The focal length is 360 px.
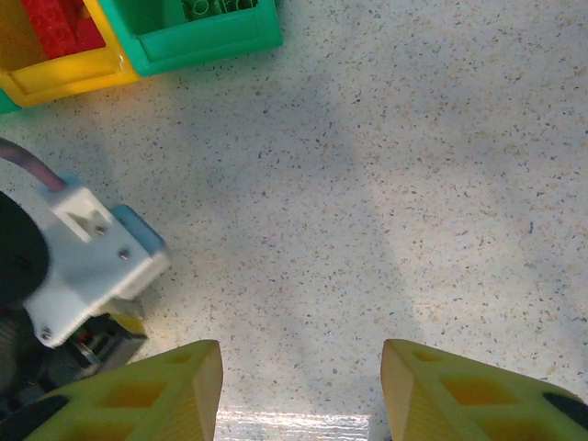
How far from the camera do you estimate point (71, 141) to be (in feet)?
1.096

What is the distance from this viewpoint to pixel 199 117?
1.003ft

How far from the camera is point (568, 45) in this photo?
0.247 metres

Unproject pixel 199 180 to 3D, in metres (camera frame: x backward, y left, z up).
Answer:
(-0.300, 0.080, 0.037)

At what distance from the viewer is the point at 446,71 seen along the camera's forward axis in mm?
264

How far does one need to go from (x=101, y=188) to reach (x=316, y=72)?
0.703ft

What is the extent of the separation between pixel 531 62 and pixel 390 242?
0.529 ft

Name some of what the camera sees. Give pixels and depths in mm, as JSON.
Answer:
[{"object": "yellow bin", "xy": [63, 81], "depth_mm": 295}]

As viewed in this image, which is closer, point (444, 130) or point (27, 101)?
point (444, 130)

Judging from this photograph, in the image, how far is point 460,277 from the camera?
249 millimetres

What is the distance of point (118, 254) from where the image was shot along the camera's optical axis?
0.188 meters

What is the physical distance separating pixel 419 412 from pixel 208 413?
46 millimetres

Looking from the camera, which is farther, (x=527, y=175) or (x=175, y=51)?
(x=175, y=51)

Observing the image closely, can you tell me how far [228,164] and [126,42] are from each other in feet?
0.382

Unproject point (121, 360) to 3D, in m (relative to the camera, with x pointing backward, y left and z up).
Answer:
(-0.228, 0.111, -0.087)

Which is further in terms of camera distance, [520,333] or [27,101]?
[27,101]

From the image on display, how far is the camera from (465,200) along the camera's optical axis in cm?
25.3

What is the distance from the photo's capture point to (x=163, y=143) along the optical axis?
1.022ft
